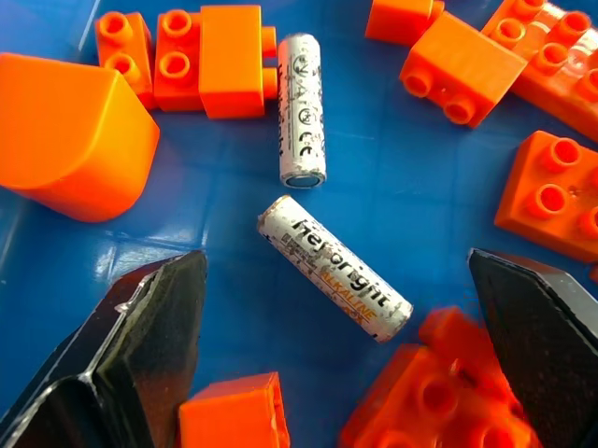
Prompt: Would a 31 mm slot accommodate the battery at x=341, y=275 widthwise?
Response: Yes.

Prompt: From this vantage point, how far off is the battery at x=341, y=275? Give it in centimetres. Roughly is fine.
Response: 10 cm.

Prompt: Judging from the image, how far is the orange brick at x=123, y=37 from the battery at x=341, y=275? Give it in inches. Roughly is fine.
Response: 4 in.

